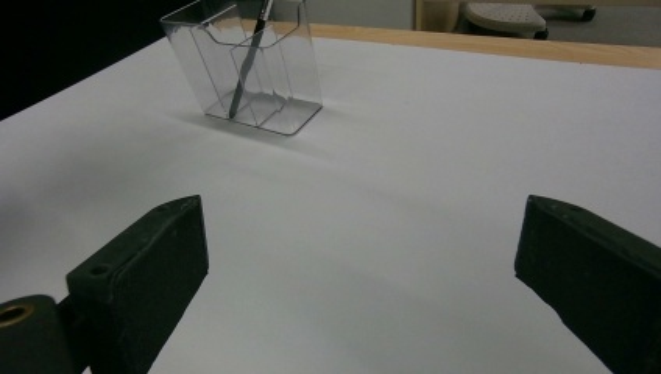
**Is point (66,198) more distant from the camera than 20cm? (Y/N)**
Y

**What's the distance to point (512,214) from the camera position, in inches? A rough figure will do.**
approx. 9in

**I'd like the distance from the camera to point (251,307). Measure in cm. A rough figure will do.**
approx. 20cm

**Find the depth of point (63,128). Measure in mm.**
approx. 399mm

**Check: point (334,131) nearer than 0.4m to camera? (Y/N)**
Y

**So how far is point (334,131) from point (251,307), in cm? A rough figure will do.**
approx. 18cm

